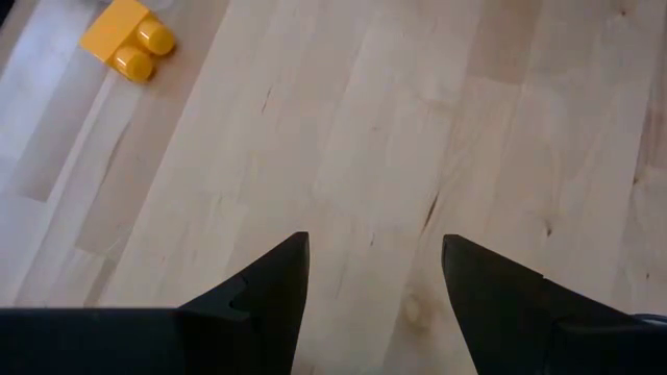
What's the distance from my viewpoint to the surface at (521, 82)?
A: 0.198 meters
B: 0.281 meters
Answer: B
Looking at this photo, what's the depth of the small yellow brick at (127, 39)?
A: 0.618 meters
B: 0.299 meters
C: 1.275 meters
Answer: B
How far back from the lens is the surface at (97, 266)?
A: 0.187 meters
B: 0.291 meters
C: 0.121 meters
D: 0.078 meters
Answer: B
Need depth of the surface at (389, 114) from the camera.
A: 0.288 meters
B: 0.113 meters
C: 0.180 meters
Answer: A
